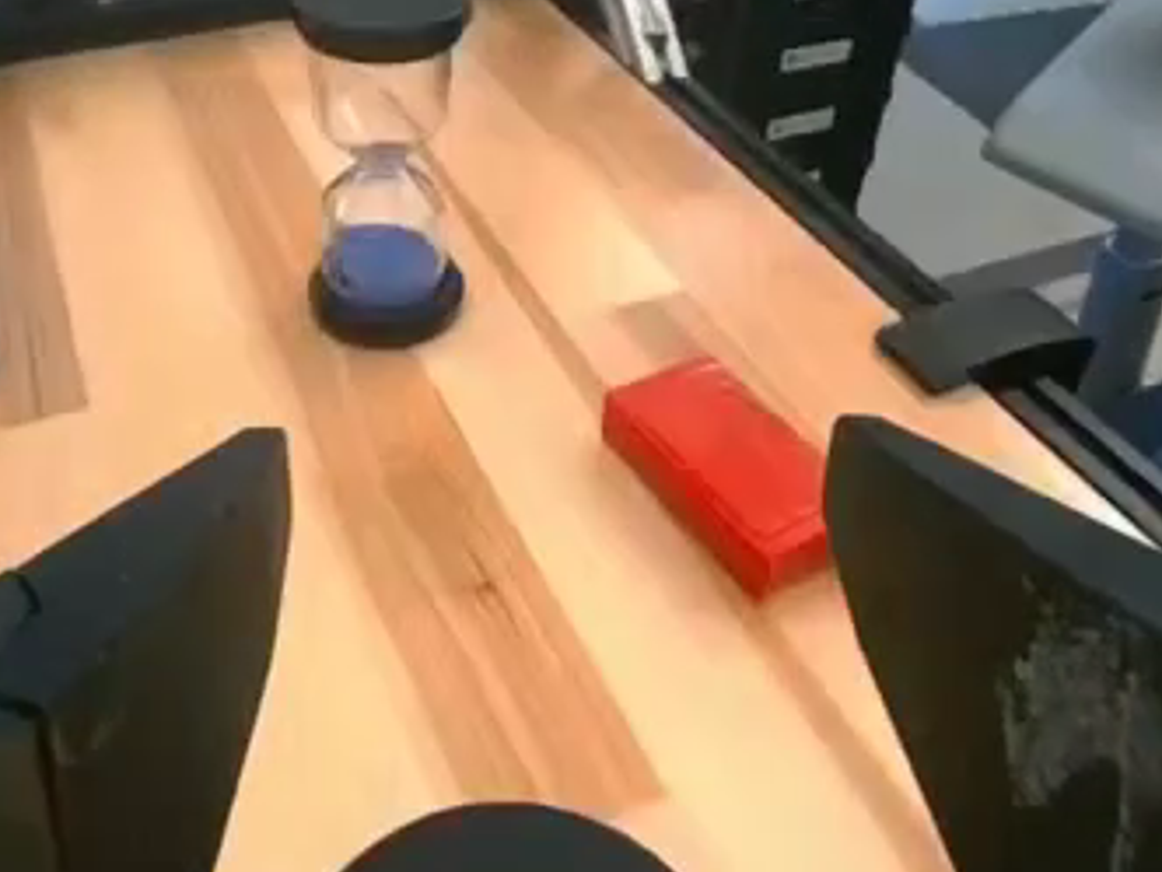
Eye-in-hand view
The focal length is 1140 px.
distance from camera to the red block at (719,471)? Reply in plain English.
The red block at (719,471) sits about 26.9 centimetres away.
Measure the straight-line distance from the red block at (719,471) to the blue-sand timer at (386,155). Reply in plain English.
My estimate is 11.8 centimetres.
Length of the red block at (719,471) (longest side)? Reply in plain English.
around 6.3 centimetres
